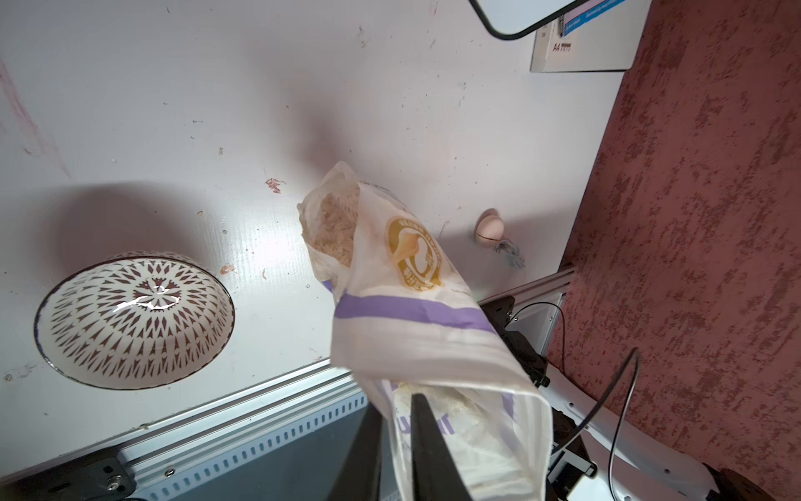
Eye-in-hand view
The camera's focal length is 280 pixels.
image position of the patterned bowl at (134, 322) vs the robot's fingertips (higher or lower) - Higher
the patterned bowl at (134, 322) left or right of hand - Left
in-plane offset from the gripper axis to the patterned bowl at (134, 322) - Left by 23.0 cm and down by 7.6 cm
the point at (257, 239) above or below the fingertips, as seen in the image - Above
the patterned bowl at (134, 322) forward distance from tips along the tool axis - 12.9 cm
